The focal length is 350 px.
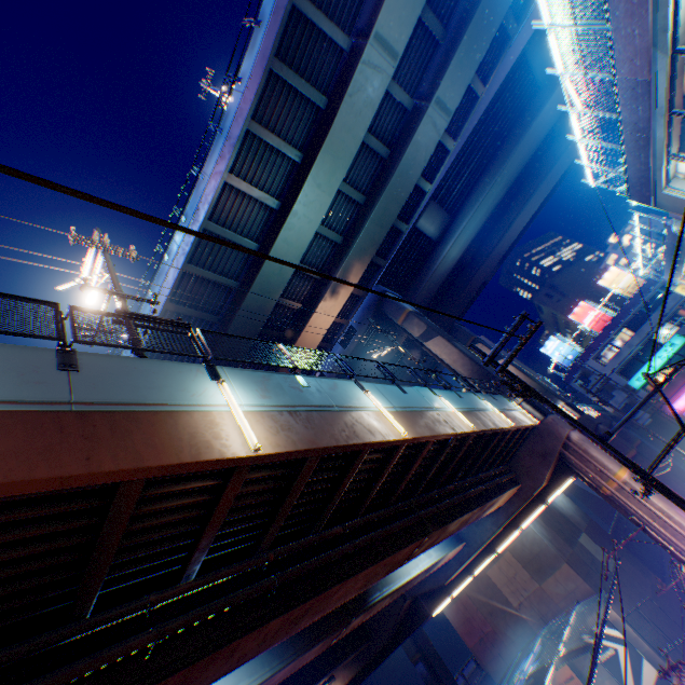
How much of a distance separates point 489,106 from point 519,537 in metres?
34.7

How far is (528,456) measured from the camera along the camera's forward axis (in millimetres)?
20634

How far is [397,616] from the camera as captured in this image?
2457 centimetres

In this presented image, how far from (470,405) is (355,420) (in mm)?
9228

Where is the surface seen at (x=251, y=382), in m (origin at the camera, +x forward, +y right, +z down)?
(7.88, -2.07, 0.91)

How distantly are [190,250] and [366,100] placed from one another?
12002mm

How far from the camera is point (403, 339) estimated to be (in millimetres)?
35522

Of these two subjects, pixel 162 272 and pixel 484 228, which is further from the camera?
pixel 484 228

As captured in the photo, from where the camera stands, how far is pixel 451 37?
1921 centimetres

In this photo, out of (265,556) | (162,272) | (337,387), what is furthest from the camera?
(162,272)

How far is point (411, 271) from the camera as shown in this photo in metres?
32.5

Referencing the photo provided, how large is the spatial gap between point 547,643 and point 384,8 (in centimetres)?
4266

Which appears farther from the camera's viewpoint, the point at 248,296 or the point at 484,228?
the point at 484,228

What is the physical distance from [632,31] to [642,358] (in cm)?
4598

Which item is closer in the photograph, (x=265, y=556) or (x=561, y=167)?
(x=265, y=556)

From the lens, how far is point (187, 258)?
1869cm

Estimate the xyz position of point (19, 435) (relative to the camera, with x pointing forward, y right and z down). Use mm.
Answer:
(4208, -3928, 1127)

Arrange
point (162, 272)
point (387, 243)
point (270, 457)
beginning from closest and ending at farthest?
point (270, 457) < point (162, 272) < point (387, 243)

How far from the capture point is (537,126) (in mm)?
28102

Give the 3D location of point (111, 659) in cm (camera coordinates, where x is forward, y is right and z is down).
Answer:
(529, -354, 486)

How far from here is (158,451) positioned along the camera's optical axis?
16.6ft

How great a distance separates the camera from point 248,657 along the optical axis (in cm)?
804

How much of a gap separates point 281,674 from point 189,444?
1203cm
